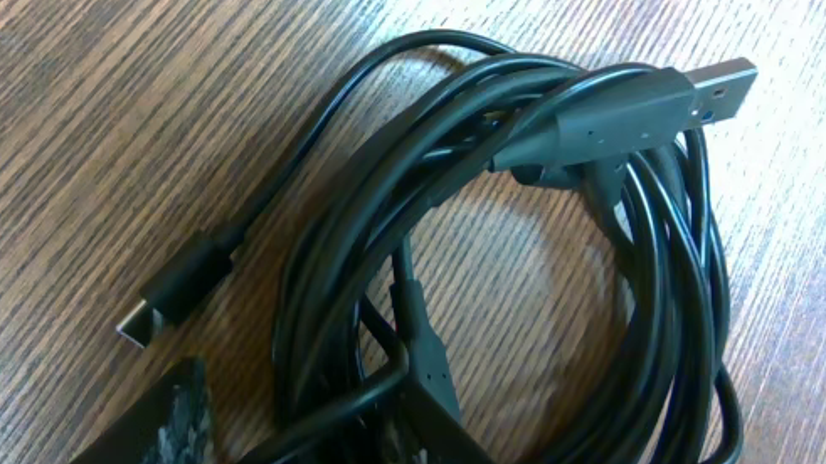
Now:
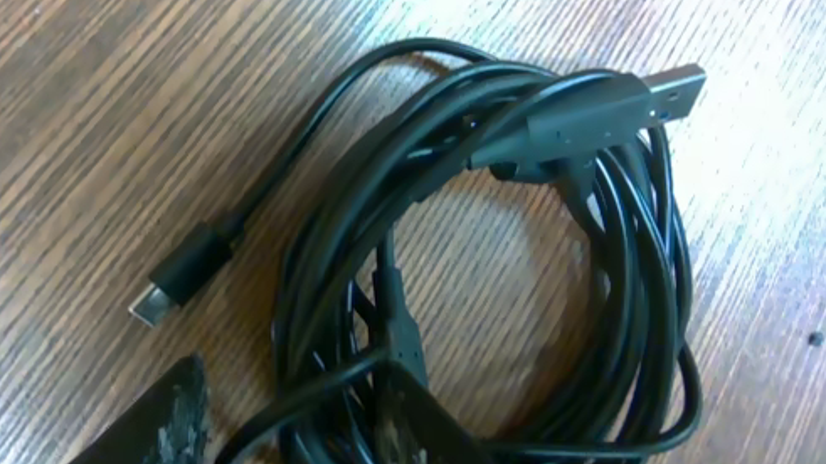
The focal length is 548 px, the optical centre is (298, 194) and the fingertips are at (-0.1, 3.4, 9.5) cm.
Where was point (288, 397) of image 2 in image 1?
[293, 428]
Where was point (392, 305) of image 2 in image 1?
[415, 322]
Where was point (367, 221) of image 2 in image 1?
[379, 227]
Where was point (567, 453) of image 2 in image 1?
out of view
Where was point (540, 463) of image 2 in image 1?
out of view
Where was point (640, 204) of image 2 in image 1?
[673, 212]
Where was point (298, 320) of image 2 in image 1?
[302, 338]
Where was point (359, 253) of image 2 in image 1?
[371, 262]
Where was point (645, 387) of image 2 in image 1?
[679, 410]
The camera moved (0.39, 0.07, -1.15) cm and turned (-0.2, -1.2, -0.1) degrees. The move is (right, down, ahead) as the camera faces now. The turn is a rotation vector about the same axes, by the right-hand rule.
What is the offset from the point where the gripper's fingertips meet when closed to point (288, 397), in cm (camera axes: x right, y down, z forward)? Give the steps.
Match in image 1: (293, 428)
Lens distortion: small
With the camera's turn undone = (293, 428) rotated by (0.2, 1.2, 0.1) degrees = (304, 426)
Disparity in y = 426 − 397 = 29 px
Pixels from centre = 426 − 194 = 232 px
Depth = (focal length × move down − pixels from centre × move ahead) / disparity = (548 × 0.07 − 232 × (-1.15)) / 29 = (38.36 − (-266.8)) / 29 = 305.16 / 29 = 10.5 cm
Right of the camera = (x − centre x) × depth / focal length = (288 − 298) × 10.5 / 548 = -0.2 cm
Down from the camera = (y − centre y) × depth / focal length = (397 − 194) × 10.5 / 548 = 3.9 cm
From the fingertips = (right, down, depth) − fingertips = (-0.2, 3.9, 10.5) − (-0.1, 3.4, 9.5) = (-0.1, 0.5, 1.0) cm
Between the fingers? maybe
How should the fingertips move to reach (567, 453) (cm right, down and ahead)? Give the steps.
Match in image 1: out of view, so can't triangulate
Depth by eye ≈ 12.4 cm
Right of the camera = (x − centre x) × depth / focal length = (567 − 298) × 12.4 / 548 = 6.1 cm
Down from the camera = (y − centre y) × depth / focal length = (453 − 194) × 12.4 / 548 = 5.9 cm
From the fingertips = (right, down, depth) − fingertips = (6.1, 5.9, 12.4) − (-0.1, 3.4, 9.5) = (6.2, 2.5, 2.9) cm
Between the fingers? no
